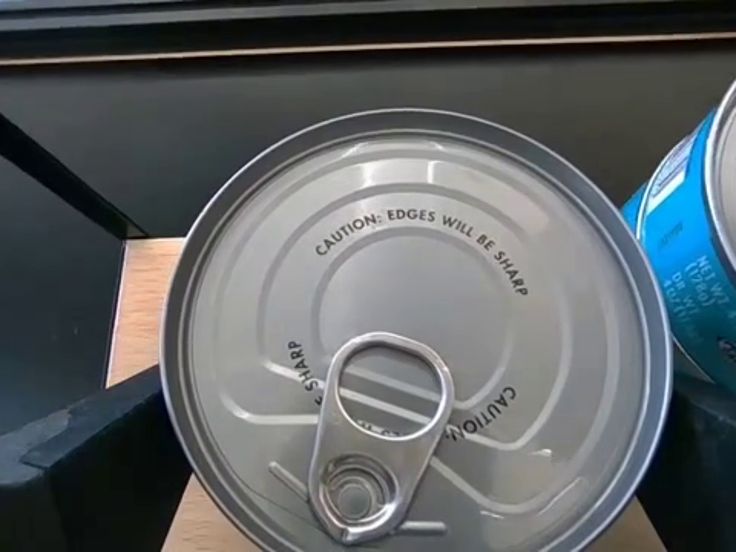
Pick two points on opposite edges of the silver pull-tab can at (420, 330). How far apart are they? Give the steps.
Actual span ≈ 8.2 cm
Edge pixels: (163, 330), (667, 330)
Span in the image = 667 − 163 = 504 px
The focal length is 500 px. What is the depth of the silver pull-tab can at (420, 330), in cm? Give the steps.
Depth = focal length × actual span ÷ span in the image = 500 × 8.2 ÷ 504 = 8.1 cm
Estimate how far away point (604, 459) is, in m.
0.07
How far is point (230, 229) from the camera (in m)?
0.09
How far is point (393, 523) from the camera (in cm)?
7.2
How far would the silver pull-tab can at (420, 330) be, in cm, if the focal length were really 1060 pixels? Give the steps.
Depth = focal length × actual span ÷ span in the image = 1060 × 8.2 ÷ 504 = 17.2 cm
